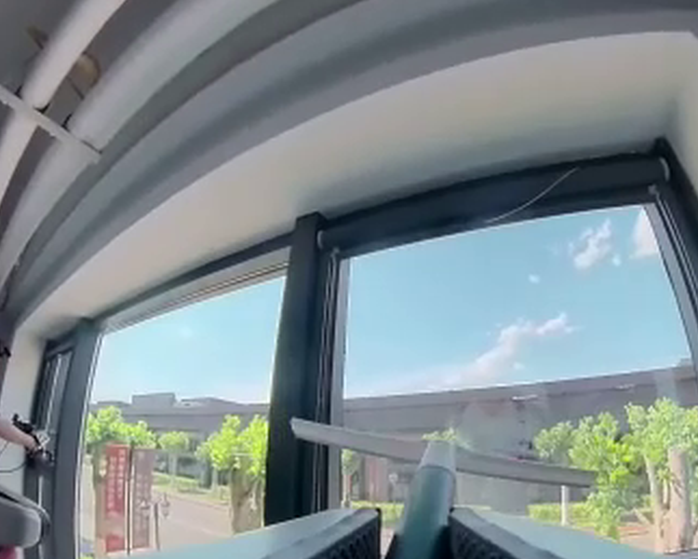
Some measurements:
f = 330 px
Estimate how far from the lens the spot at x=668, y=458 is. I'd say 36.2 cm.
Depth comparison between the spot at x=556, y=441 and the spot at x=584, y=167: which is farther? The spot at x=584, y=167 sits farther back.
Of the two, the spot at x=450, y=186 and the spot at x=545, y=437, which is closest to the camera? It looks like the spot at x=545, y=437 is nearer.
